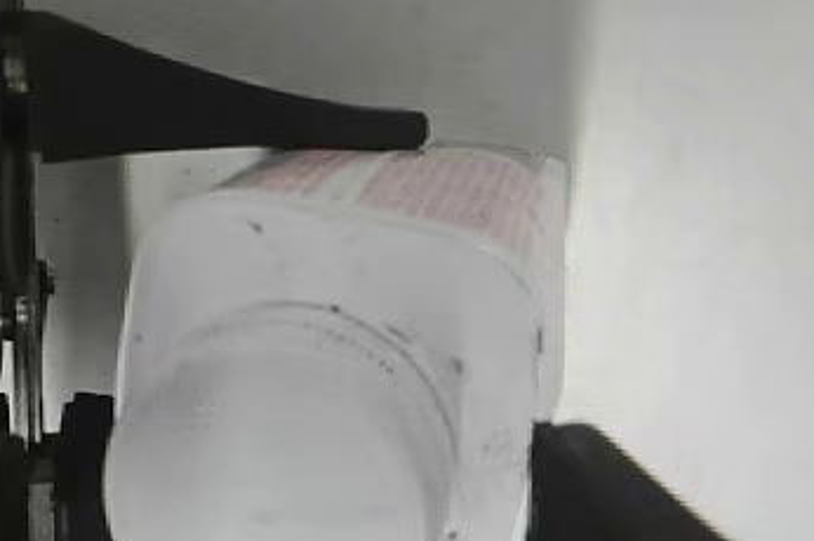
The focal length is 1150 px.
I need to know whether the bottle is less than 4 centimeters from the hand's fingertips. Answer: Yes
